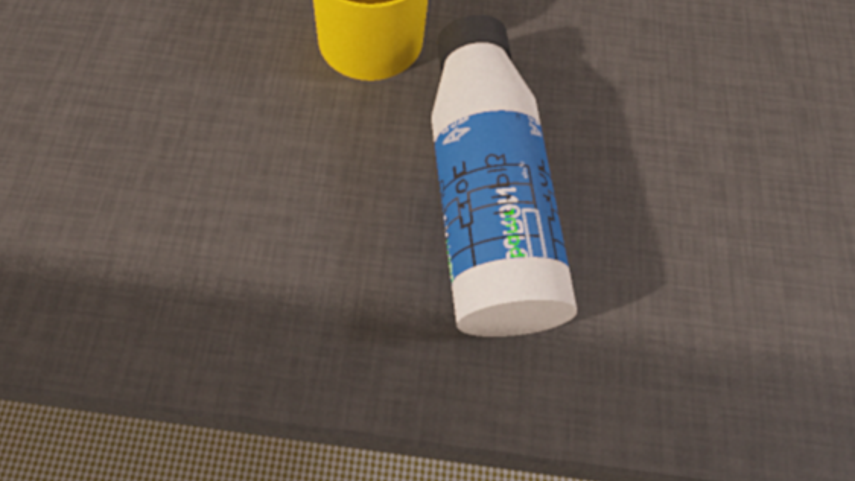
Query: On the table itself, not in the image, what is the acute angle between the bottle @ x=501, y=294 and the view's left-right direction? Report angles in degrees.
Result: 84 deg
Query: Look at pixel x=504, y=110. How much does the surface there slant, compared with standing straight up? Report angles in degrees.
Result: 81 deg
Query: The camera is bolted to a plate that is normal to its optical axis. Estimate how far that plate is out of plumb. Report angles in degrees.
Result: 66 deg
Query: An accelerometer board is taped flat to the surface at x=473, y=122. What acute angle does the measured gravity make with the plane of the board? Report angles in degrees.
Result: 66 deg
